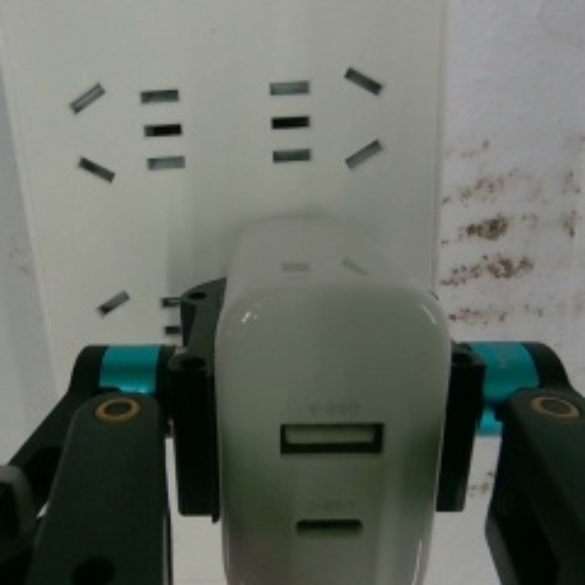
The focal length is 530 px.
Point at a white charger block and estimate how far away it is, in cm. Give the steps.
Position in the image: (332, 337)
Endpoints: (218, 402), (444, 402)
Apparent span = 444 − 218 = 226 px
True span ≈ 3.0 cm
Distance from the camera = focal length × true span ÷ apparent span = 530 × 3.0 ÷ 226 = 7.0 cm
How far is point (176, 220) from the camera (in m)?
0.110
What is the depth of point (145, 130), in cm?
10.5
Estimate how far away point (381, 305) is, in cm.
6.6
